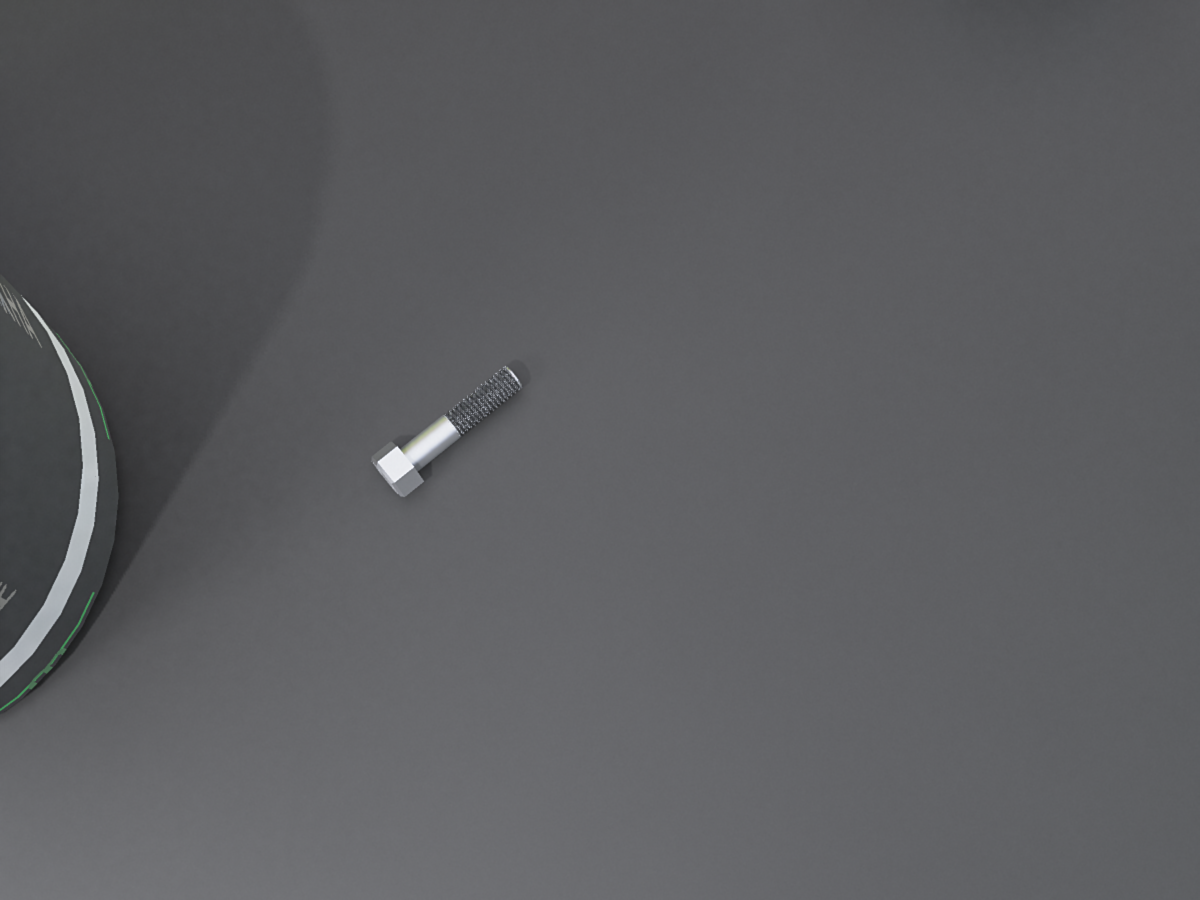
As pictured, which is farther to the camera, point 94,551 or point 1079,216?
point 1079,216

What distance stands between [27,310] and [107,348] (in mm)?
44

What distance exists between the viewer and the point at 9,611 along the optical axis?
33.4 cm

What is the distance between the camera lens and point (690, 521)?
382 mm

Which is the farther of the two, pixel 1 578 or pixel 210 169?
pixel 210 169

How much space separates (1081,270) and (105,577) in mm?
176

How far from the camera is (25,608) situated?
34.0 cm

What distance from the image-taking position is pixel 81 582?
36.2 centimetres

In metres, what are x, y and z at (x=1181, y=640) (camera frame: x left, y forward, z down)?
(-0.098, 0.378, 0.032)

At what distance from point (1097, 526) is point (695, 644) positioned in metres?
0.071

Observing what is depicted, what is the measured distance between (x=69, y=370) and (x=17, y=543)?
0.148 ft

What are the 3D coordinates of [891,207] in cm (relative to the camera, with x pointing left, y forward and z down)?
(-5.1, 39.4, -4.2)

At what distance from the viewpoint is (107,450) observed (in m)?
0.372

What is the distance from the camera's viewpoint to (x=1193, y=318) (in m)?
0.389

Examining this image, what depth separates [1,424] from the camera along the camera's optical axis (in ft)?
0.999

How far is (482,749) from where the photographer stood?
1.229ft

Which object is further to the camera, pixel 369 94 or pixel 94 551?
pixel 369 94
